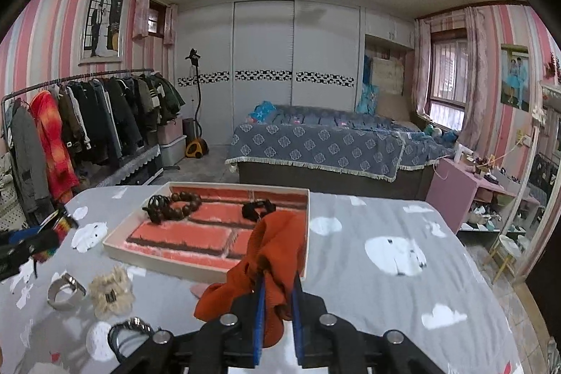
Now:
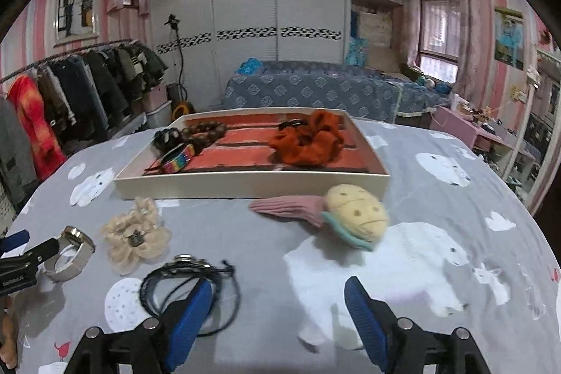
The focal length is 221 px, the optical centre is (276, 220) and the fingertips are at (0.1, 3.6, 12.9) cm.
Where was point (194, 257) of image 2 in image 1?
[143, 322]
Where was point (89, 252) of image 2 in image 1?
[80, 296]
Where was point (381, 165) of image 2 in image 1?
[304, 265]
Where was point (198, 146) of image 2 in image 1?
[174, 218]
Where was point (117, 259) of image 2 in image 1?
[97, 307]
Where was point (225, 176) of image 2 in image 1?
[174, 263]
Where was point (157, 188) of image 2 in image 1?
[132, 259]
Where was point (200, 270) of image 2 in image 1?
[145, 332]
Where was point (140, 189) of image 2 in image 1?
[121, 255]
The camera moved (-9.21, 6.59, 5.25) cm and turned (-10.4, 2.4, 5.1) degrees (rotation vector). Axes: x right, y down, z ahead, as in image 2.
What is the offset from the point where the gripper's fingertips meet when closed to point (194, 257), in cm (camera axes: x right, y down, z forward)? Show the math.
Match in image 1: (143, 322)
Lens distortion: too large to triangulate
Depth ≈ 16.8 cm
Right of the camera ≈ -6.6 cm
Down from the camera ≈ 3.1 cm
Offset = (right, down, depth) − fingertips = (-6.6, 3.1, 16.8) − (0.1, 3.6, 12.9) = (-6.7, -0.5, 3.9) cm
Would the fingertips close on that exact spot? no
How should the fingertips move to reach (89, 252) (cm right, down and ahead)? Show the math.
Match in image 1: (80, 296)
Lens distortion: too large to triangulate
Depth ≈ 17.7 cm
Right of the camera ≈ -20.8 cm
Down from the camera ≈ 3.6 cm
Offset = (right, down, depth) − fingertips = (-20.8, 3.6, 17.7) − (0.1, 3.6, 12.9) = (-20.9, 0.0, 4.8) cm
Would the fingertips close on that exact spot? no
